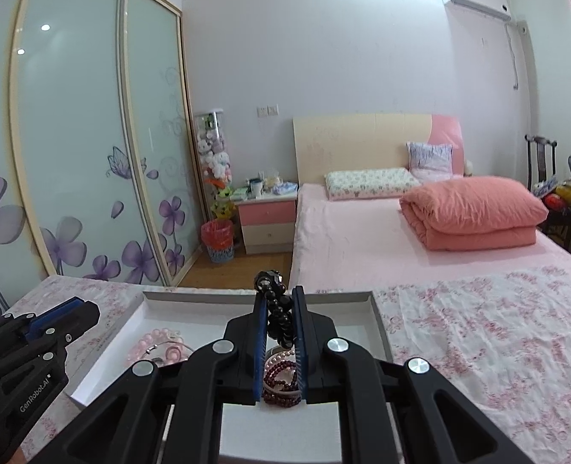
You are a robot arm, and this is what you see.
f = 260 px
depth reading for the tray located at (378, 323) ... 0.26 m.
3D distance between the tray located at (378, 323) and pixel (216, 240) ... 1.81 m.
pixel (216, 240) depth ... 1.96 m.
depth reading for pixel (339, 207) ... 1.59 m.
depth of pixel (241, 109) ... 2.02 m.
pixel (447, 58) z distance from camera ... 1.63 m.
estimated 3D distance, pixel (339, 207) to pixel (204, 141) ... 1.19 m.
